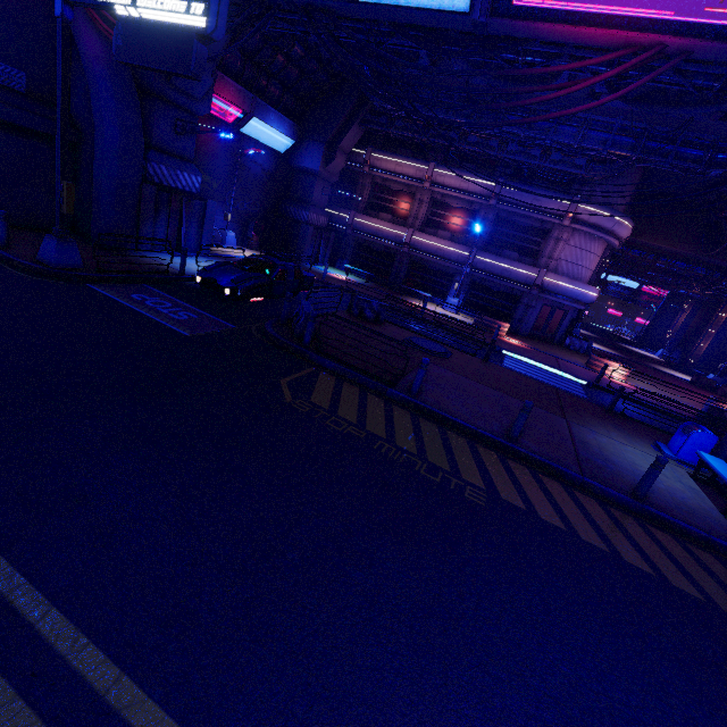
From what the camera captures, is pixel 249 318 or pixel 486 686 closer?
pixel 486 686

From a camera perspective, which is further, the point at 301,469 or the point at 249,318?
the point at 249,318

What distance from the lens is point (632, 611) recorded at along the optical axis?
528 centimetres

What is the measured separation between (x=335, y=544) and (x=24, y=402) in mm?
5187

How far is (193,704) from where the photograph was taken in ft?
9.70

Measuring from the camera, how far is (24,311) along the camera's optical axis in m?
8.19

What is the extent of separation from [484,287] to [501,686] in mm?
26322

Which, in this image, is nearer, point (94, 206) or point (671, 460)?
point (671, 460)

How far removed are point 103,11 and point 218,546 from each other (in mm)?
17207

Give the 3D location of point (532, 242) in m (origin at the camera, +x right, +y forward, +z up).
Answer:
(11.81, 25.45, 8.47)

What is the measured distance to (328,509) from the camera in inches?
212

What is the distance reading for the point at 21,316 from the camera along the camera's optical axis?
796 cm

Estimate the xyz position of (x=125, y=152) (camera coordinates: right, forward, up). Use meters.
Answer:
(-9.04, 13.80, 8.00)

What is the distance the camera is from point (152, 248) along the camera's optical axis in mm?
16484

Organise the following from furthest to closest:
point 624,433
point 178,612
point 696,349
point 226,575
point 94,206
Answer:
point 696,349, point 94,206, point 624,433, point 226,575, point 178,612

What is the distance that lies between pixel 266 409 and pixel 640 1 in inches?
398

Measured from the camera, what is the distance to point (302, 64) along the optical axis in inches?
831

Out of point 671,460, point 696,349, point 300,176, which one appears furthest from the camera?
point 696,349

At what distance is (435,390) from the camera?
424 inches

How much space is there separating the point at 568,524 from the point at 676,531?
301cm

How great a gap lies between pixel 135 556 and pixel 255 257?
1219 cm

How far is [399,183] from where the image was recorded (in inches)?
1106

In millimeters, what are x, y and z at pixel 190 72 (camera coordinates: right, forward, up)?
(-3749, 7867, 6306)
